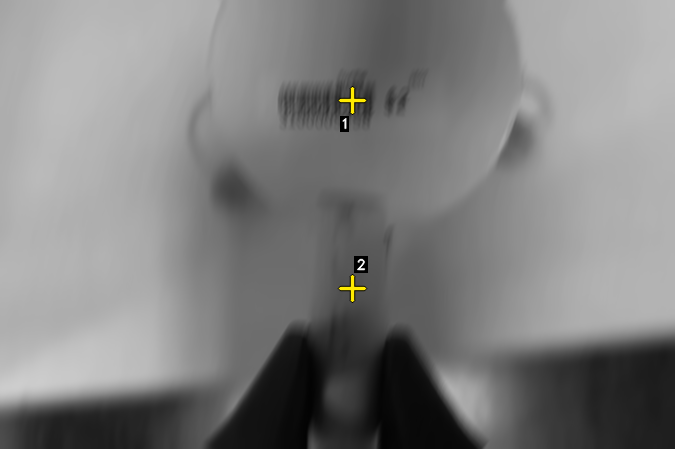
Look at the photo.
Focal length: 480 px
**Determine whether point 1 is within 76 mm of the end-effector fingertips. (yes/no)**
Yes

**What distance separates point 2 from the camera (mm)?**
86

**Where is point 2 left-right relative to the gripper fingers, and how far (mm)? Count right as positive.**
1

